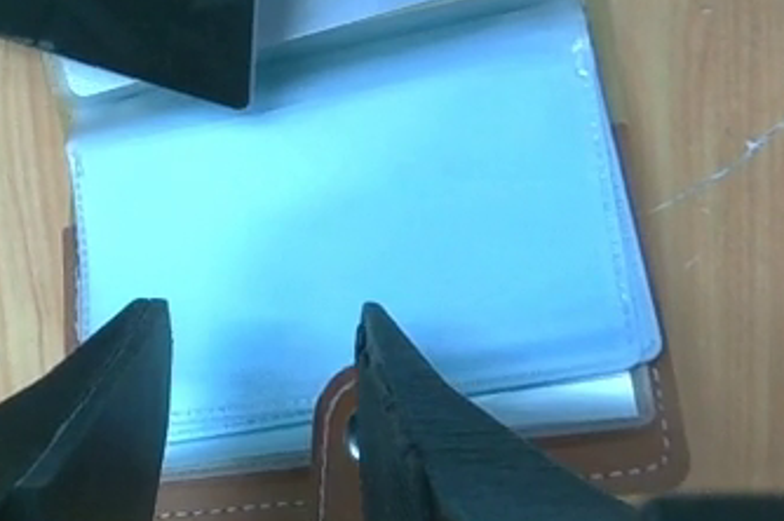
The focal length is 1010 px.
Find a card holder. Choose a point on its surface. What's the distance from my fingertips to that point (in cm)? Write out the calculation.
Where the fingertips would meet: at (253, 327), depth ≈ 14.9 cm
Card holder: at (367, 134), depth ≈ 17.2 cm
Ahead = object depth − fingertip depth = 17.2 − 14.9 = 2.3 cm
Right of the fingertips ≈ 1.8 cm
Down from the fingertips ≈ -3.0 cm
Distance = √(ahead² + right² + down²) = √(2.3² + 1.8² + (-3.0)²) = 4.2 cm
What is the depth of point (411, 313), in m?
0.167
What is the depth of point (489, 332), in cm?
16.1
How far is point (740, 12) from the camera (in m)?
0.168
